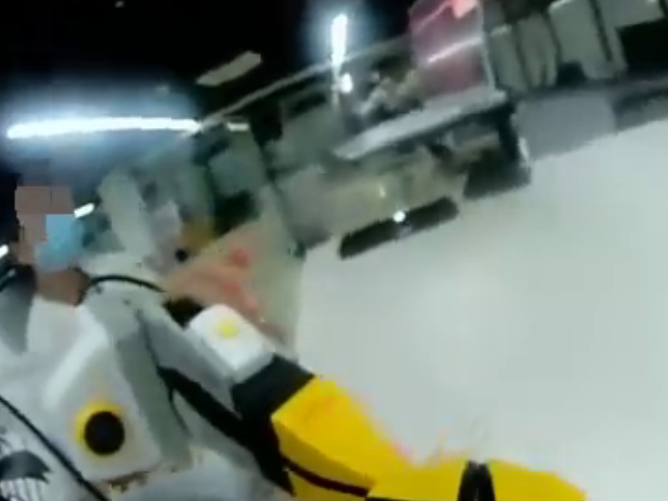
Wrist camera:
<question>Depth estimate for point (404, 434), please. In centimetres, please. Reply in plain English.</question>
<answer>Approximately 20 centimeters.</answer>
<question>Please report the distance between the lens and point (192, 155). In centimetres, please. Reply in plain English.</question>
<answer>Estimated at 474 centimeters.</answer>
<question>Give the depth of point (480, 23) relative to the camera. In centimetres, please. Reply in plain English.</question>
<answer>Its depth is about 49 centimeters.</answer>
